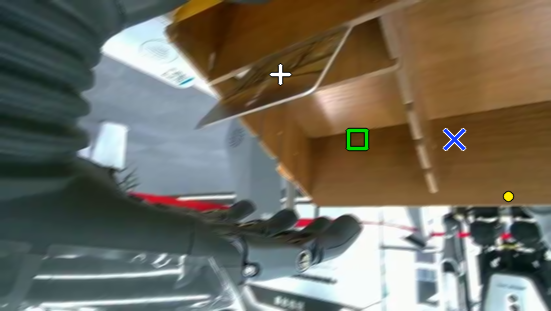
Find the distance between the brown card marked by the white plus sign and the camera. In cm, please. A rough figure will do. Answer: 11
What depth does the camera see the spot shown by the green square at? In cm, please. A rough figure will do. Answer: 23
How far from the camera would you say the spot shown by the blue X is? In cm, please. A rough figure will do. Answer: 19
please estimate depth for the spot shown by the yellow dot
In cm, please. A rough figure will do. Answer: 16
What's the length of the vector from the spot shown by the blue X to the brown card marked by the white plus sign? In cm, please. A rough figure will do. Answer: 14
